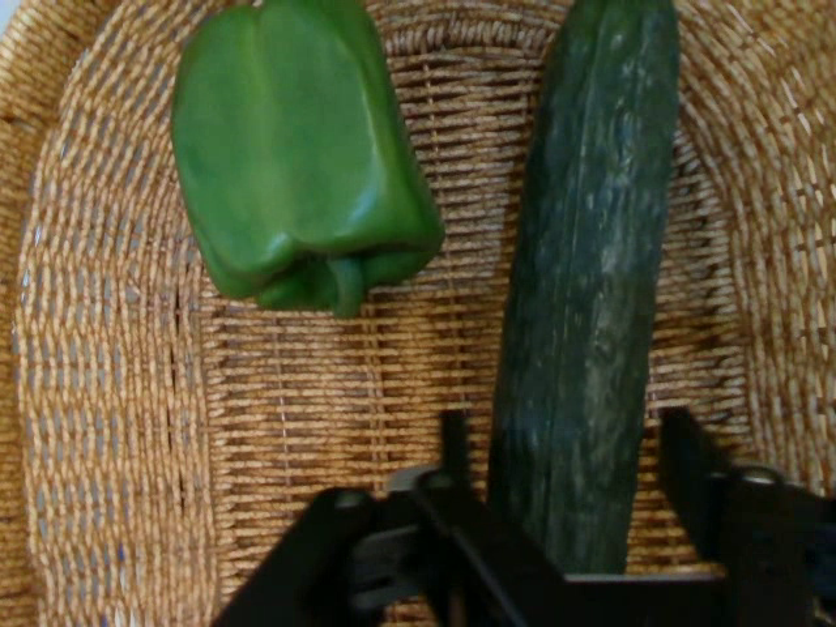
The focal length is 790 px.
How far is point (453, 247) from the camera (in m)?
0.256
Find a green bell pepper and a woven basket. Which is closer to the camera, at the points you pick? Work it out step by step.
Green bell pepper: pixel (294, 157), depth ≈ 20.1 cm
Woven basket: pixel (131, 391), depth ≈ 26.1 cm
Compare the depths: 20.1 < 26.1
Closer to the camera: green bell pepper
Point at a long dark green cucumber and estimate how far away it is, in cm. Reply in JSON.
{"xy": [588, 261], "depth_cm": 19.7}
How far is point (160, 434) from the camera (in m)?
0.264
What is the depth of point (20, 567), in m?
0.233
